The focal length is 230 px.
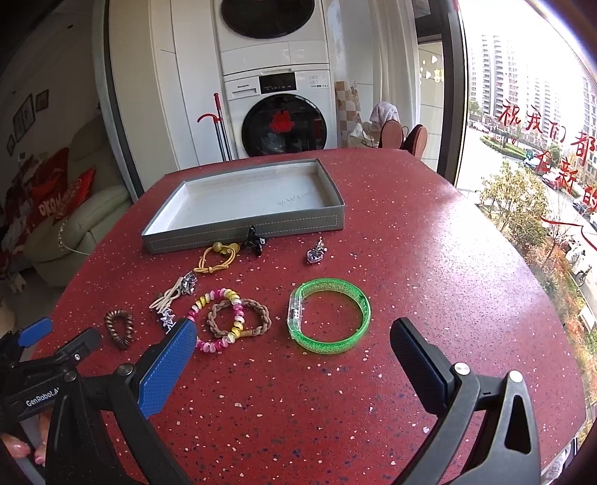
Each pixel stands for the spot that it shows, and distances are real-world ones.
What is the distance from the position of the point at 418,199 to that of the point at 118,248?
55.3cm

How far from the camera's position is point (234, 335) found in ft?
0.599

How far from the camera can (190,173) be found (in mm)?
586

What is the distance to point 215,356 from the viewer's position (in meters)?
0.179

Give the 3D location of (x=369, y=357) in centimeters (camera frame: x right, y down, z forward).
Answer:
(6.2, 8.3, 16.6)

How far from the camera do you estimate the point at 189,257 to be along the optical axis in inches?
11.36

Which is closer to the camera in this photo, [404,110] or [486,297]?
[486,297]

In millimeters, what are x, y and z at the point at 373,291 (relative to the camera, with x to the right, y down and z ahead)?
(81, 37, 217)

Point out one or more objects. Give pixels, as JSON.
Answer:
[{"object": "window", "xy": [522, 123]}]

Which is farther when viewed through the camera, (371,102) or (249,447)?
(371,102)

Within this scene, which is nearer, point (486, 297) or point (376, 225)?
point (486, 297)

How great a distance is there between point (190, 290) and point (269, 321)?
105 mm

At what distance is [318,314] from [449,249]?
0.196 m

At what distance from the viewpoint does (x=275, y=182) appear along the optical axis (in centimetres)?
43.3

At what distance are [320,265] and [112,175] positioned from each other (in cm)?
149.5

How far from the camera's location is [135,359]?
6.84 inches

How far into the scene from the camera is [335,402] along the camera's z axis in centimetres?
14.1

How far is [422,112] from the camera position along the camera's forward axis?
106.2 centimetres
